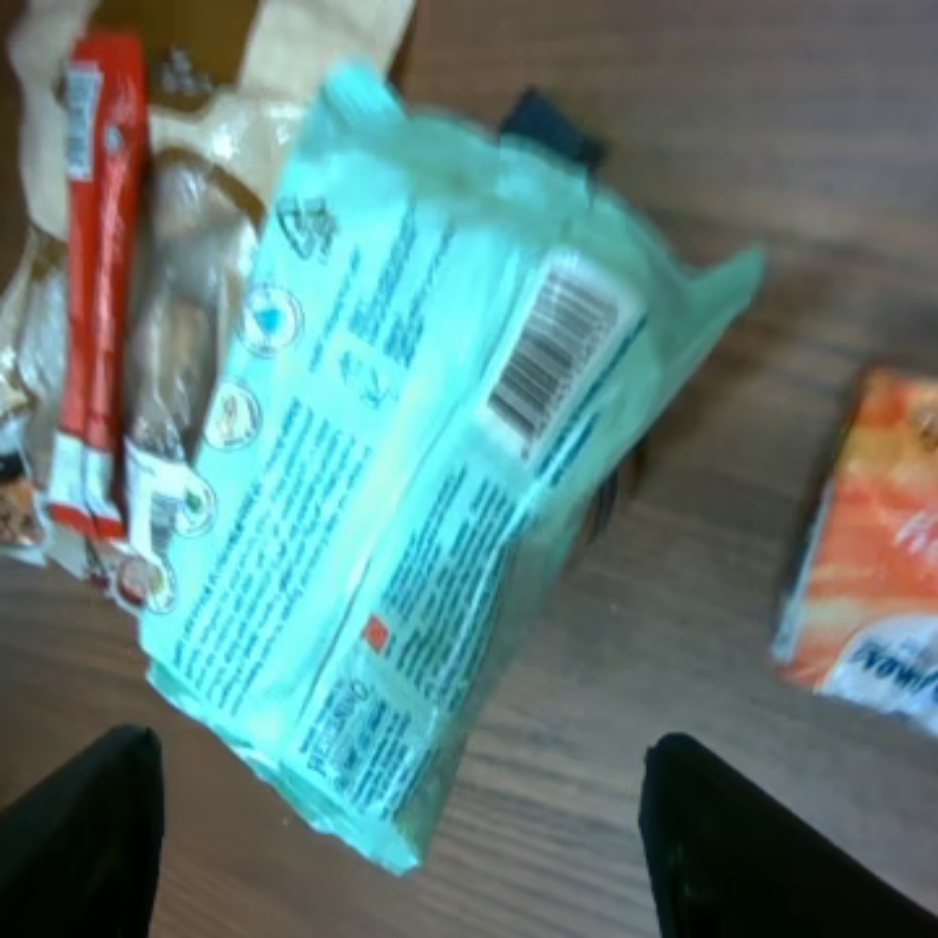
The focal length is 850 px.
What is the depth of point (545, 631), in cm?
25.1
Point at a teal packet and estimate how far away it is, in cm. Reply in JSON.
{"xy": [478, 329], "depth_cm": 12.6}
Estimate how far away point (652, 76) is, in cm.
21.0
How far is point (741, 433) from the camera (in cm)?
21.5
